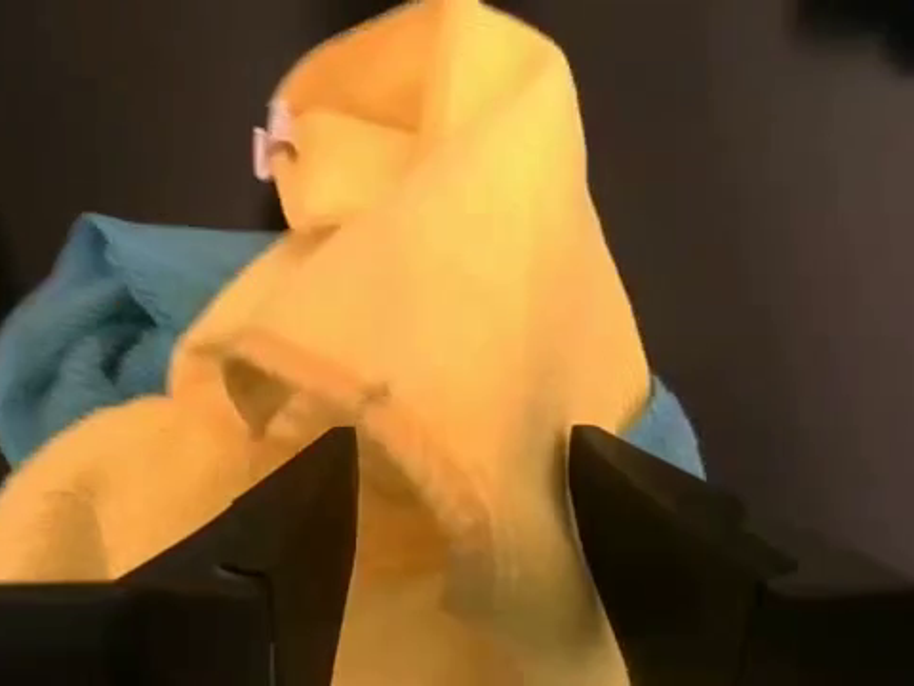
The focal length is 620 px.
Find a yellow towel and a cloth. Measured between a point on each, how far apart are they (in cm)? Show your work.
Yellow towel: pixel (425, 322), depth ≈ 11.4 cm
Cloth: pixel (79, 359), depth ≈ 15.9 cm
Gap across the image ≈ 8.8 cm
Depth gap = 15.9 − 11.4 = 4.5 cm
Straight-line distance = √(gap across the image² + depth gap²) = √(8.8² + 4.5²) = 9.9 cm
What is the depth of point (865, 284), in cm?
24.9
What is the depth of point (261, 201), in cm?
20.7
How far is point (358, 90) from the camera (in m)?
0.17
